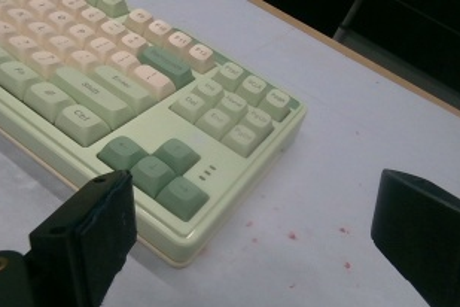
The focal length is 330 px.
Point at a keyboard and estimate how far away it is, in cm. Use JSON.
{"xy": [109, 93], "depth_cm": 18.3}
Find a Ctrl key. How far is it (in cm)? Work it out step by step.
Pixel: (81, 124)
Endpoints: (63, 111), (99, 138)
Size in the image = √((99 - 63)² + (138 - 111)²) = 45 px
Actual size ≈ 2.2 cm
Depth = focal length × actual size / size in the image = 330 × 2.2 / 45 = 16.1 cm
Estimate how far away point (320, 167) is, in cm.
24.9
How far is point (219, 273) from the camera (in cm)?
16.4
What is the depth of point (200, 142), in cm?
18.7
